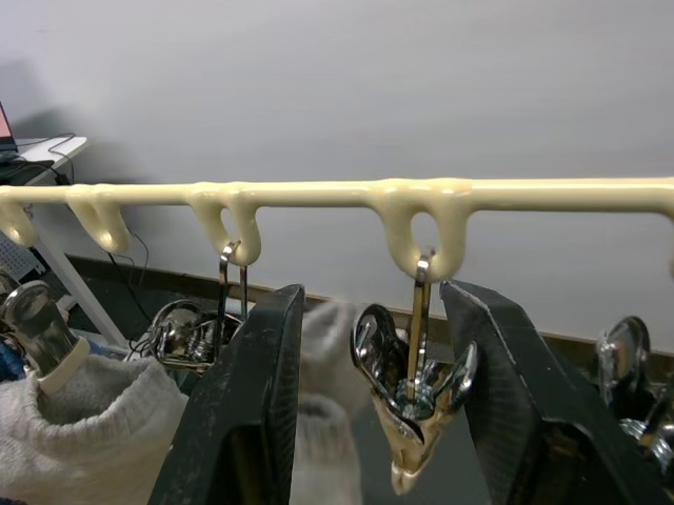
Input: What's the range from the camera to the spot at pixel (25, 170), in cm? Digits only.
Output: 86.0
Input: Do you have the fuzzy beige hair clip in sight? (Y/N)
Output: N
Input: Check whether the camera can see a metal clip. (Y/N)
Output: Y
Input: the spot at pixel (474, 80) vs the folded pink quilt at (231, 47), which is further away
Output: no folded pink quilt visible
